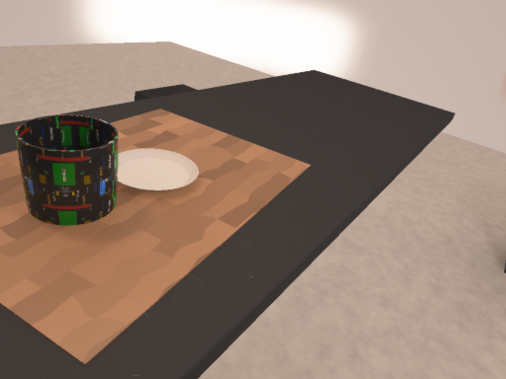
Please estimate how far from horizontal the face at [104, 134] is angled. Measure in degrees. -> 90
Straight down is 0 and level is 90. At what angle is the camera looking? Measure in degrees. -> 61
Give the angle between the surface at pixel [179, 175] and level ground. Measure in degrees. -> 0
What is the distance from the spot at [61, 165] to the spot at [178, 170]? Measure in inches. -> 8.7
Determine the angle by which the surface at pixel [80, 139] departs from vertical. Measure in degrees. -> 1
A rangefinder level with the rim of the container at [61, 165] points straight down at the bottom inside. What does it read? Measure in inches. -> 3.8
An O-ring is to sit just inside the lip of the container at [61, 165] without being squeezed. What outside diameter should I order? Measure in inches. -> 4.2
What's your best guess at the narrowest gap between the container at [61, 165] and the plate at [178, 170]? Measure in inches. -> 0.4
